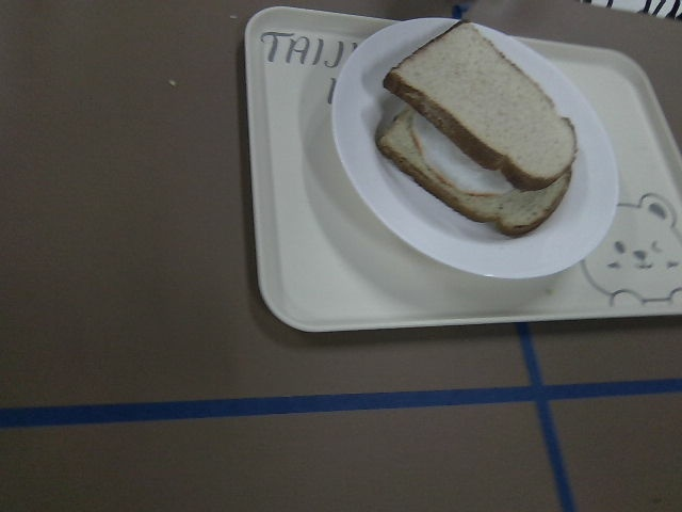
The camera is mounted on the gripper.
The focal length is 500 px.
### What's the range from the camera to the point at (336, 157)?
0.363m

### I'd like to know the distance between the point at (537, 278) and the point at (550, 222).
0.045m

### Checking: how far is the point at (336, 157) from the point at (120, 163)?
0.154m

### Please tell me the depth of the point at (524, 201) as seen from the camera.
0.353m

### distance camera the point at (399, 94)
0.370m

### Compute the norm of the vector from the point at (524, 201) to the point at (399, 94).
0.121m

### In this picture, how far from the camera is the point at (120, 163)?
0.354m

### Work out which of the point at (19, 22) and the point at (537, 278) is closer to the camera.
The point at (537, 278)

